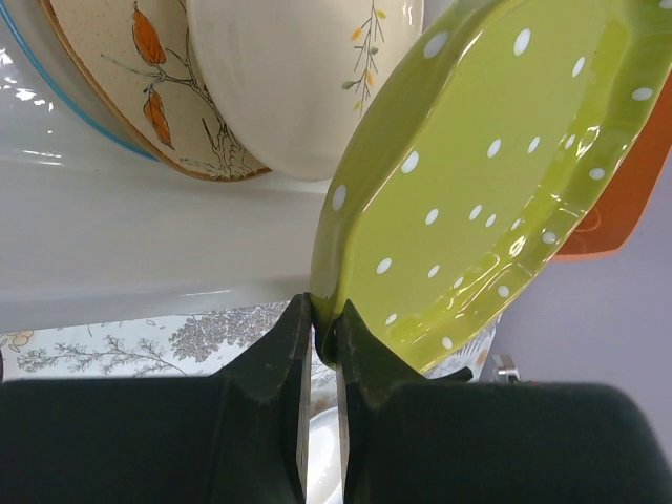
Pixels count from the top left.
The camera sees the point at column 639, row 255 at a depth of 0.675m.
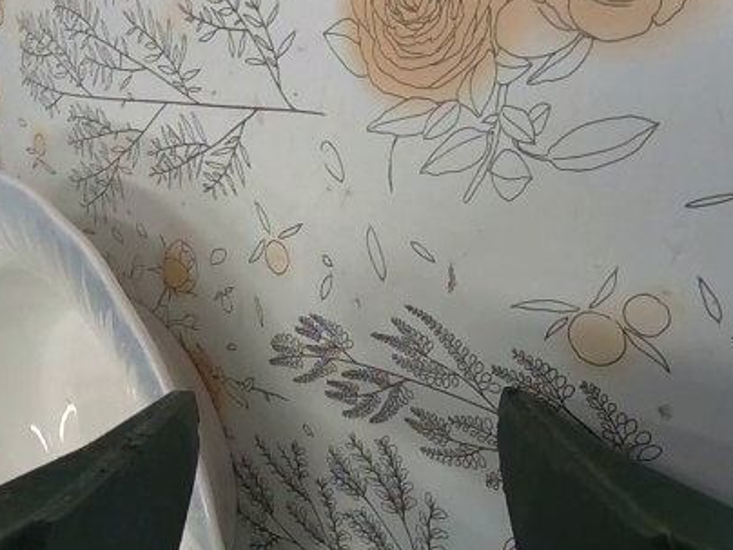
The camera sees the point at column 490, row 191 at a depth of 0.146m.
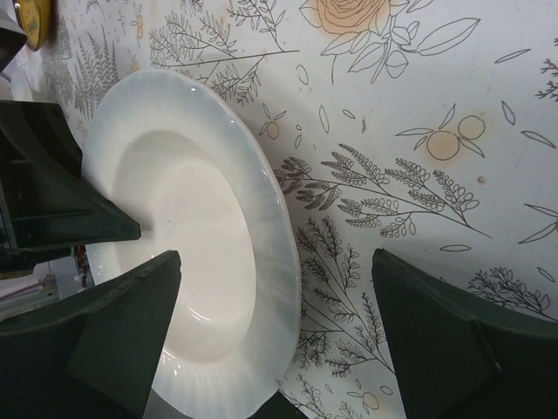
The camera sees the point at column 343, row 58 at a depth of 0.146m.
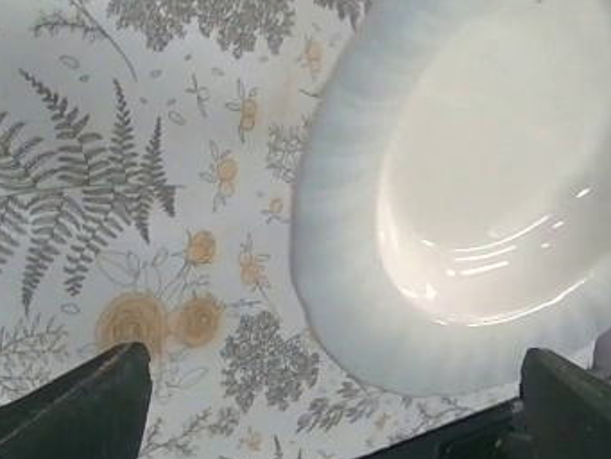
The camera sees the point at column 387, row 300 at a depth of 0.205m.
